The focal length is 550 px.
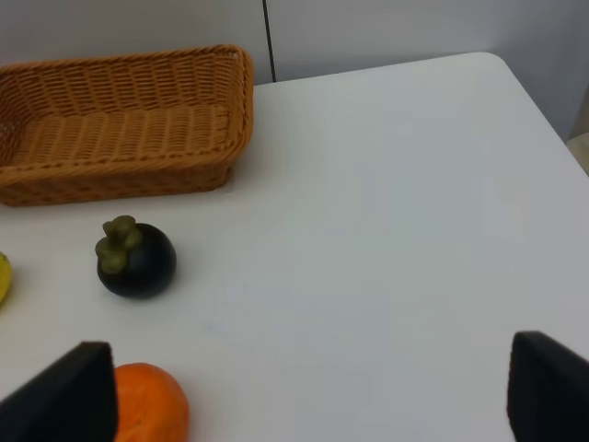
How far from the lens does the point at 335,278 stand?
476mm

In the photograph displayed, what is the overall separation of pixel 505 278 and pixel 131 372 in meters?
0.302

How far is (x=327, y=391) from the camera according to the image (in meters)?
0.405

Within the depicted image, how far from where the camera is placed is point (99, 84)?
2.107ft

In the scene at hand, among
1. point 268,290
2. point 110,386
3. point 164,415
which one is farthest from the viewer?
point 268,290

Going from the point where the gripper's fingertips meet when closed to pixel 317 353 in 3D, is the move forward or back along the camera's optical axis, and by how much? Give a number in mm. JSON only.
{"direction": "forward", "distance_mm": 308}

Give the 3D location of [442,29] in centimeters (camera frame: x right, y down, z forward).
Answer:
(18.7, -24.3, 69.9)

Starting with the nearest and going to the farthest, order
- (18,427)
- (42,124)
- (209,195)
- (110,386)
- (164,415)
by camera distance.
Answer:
1. (18,427)
2. (110,386)
3. (164,415)
4. (209,195)
5. (42,124)

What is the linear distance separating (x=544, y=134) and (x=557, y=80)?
230 mm

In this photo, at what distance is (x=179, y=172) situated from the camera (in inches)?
20.67

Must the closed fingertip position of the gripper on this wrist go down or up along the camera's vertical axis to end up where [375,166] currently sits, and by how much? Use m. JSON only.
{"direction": "up", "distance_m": 0.091}

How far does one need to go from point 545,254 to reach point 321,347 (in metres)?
0.209

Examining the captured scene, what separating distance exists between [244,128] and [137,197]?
5.27 inches

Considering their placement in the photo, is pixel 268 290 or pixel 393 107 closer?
pixel 268 290

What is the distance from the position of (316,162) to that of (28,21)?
38.3cm

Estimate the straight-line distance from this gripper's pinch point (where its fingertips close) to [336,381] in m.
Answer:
0.304

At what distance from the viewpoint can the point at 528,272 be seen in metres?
0.464

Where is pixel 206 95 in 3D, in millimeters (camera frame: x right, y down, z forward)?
(-101, -152, 656)

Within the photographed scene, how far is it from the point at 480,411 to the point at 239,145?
0.977 feet

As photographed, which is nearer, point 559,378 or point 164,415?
point 559,378

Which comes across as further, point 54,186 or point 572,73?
point 572,73

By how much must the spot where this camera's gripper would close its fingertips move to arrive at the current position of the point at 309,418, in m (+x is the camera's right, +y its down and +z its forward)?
(0.007, 0.106, 0.273)

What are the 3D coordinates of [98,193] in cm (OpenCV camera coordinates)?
(-19.3, -3.0, 55.3)

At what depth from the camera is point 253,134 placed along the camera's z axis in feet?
2.055

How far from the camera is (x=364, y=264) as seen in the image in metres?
0.483

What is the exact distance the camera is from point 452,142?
23.15 inches

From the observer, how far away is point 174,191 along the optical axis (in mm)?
557
